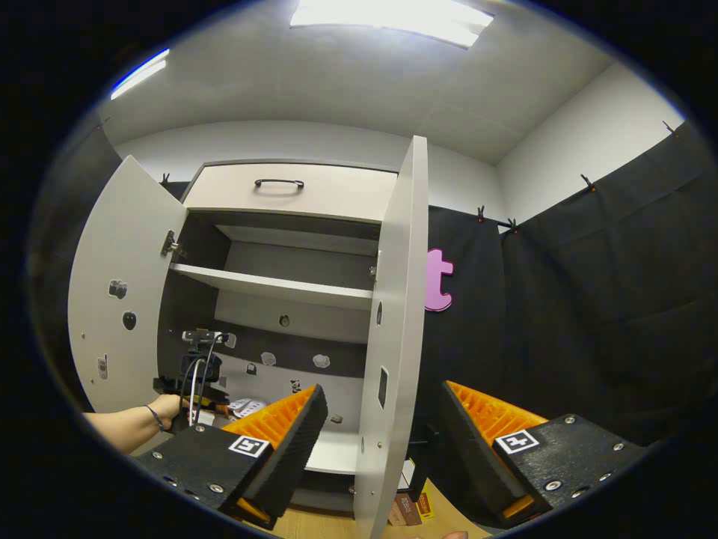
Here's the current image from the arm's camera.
Weighing the spot at pixel 188,224 against the spot at pixel 489,320 for camera distance, the nearer is the spot at pixel 188,224.
The camera is separated from the spot at pixel 330,154 by 154.0 cm.
For the spot at pixel 472,397 versus the spot at pixel 248,421, closer to the camera is the spot at pixel 248,421.
Looking through the camera, the spot at pixel 220,308 is about 67.5 cm away.
Seen from the camera, the spot at pixel 450,330 lies at a depth of 76.2 cm.
